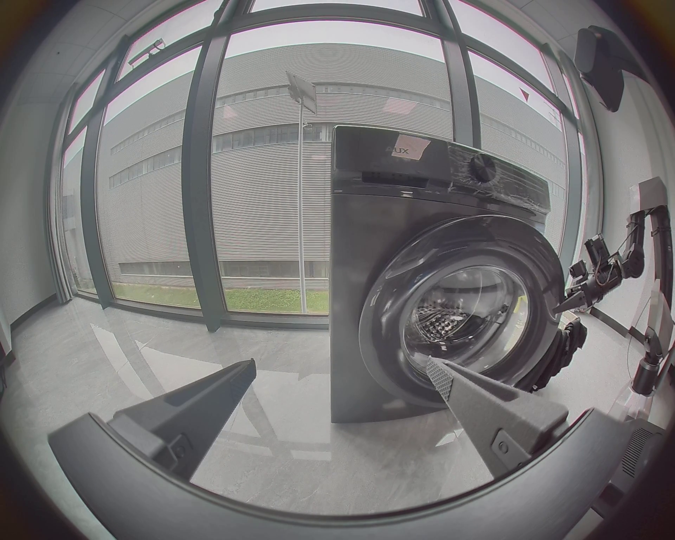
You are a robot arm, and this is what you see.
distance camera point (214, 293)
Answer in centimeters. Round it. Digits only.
97
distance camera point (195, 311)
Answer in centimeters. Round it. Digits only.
107
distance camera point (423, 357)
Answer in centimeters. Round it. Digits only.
42
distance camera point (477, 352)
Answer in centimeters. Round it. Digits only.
39
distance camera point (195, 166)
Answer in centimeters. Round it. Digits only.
71
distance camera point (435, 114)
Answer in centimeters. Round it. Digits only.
75
